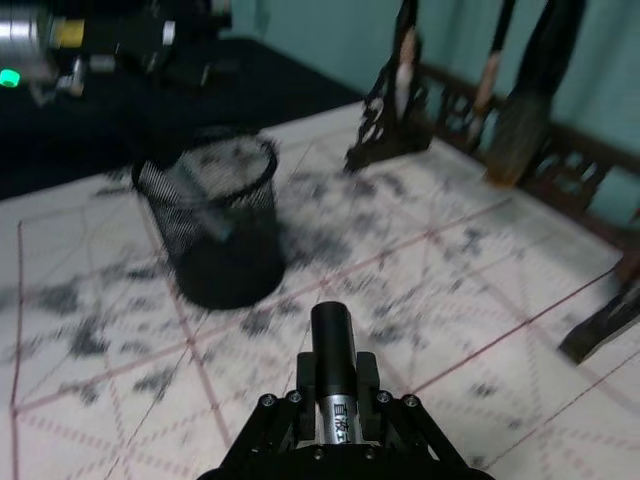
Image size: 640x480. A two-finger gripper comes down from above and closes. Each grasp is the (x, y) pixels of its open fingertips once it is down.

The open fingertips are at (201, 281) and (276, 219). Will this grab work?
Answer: No

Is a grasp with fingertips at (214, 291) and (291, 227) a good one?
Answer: No

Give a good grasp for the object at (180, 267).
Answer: [[106, 170], [218, 113]]

